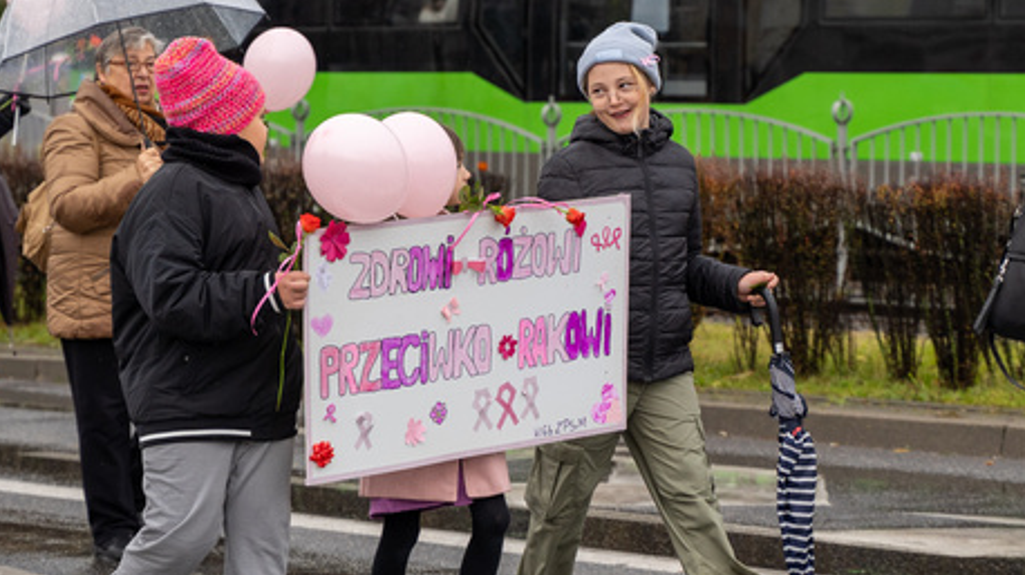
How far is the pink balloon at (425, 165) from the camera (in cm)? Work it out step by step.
Opposite edges: (413, 112), (430, 216)
Physical size ≈ 25.9 cm
Size in the image = √((430 - 413)² + (216 - 112)²) = 105 px
Focal length ≈ 2470 px
Depth = focal length · physical size / size in the image = 2470 · 25.9 / 105 = 609.3 cm
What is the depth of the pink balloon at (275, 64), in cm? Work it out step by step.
Opposite edges: (263, 31), (297, 103)
Physical size ≈ 25.0 cm
Size in the image = √((297 - 263)² + (103 - 31)²) = 80 px
Depth = focal length · physical size / size in the image = 2470 · 25.0 / 80 = 771.9 cm
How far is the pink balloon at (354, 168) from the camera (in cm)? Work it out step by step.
Opposite edges: (354, 113), (354, 223)
Physical size ≈ 26.2 cm
Size in the image = 223 - 113 = 110 px
Depth = focal length · physical size / size in the image = 2470 · 26.2 / 110 = 588.3 cm
